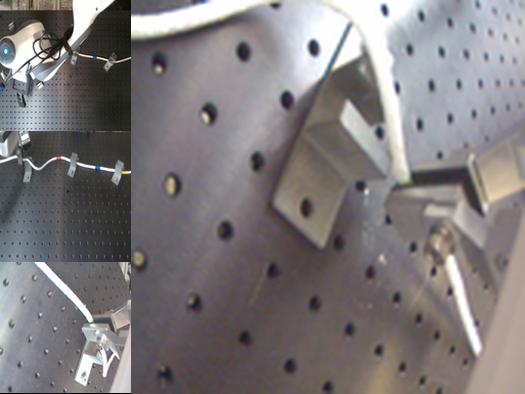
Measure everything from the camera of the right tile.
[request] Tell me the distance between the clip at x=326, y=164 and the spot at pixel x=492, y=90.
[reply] I get 18.3 cm.
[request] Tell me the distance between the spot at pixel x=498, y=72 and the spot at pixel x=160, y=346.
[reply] I get 29.4 cm.
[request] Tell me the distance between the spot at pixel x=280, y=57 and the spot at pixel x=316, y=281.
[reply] I get 7.9 cm.
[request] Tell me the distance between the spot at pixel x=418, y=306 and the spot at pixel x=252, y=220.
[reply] I get 11.6 cm.
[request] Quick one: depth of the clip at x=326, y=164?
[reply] Its depth is about 14.8 cm.
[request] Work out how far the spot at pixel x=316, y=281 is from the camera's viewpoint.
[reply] The camera is 15.0 cm from the spot at pixel x=316, y=281.
